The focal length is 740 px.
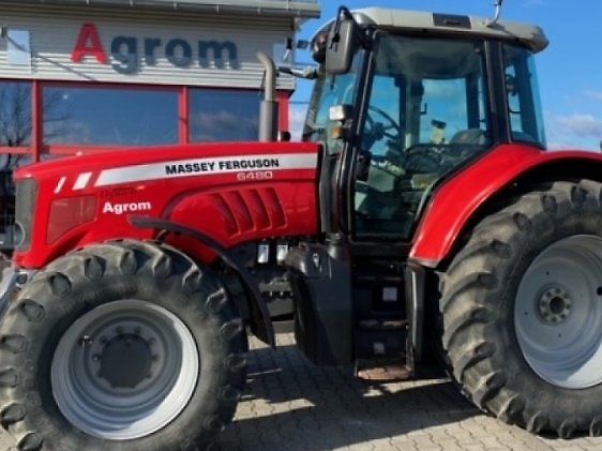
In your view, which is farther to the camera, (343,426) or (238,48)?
(238,48)

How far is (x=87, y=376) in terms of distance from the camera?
12.7 feet

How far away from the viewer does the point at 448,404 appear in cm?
500

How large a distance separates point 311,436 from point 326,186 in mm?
1505

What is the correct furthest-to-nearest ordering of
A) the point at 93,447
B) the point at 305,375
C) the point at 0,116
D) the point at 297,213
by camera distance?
the point at 0,116, the point at 305,375, the point at 297,213, the point at 93,447

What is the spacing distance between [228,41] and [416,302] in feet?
23.5

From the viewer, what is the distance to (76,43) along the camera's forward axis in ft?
33.9

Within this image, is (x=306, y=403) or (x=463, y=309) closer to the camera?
(x=463, y=309)

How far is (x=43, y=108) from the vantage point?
10345 millimetres

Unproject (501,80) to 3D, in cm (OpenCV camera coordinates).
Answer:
(130, -93, 470)

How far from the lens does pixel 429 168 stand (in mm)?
4671

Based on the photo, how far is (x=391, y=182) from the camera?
15.3 ft

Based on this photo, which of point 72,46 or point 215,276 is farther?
point 72,46

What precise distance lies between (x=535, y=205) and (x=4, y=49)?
8.37 metres

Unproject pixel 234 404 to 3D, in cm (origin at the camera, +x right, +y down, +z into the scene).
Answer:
(-34, 92, 381)

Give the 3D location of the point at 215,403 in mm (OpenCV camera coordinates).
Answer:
(-431, 902, 3766)

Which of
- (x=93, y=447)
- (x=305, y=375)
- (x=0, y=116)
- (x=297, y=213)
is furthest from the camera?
(x=0, y=116)

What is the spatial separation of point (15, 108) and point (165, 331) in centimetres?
751

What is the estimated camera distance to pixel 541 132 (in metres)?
5.03

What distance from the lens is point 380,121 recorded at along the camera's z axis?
4620mm

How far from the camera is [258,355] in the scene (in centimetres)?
647

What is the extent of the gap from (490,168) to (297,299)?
1420 millimetres

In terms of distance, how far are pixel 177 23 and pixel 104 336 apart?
7.50m
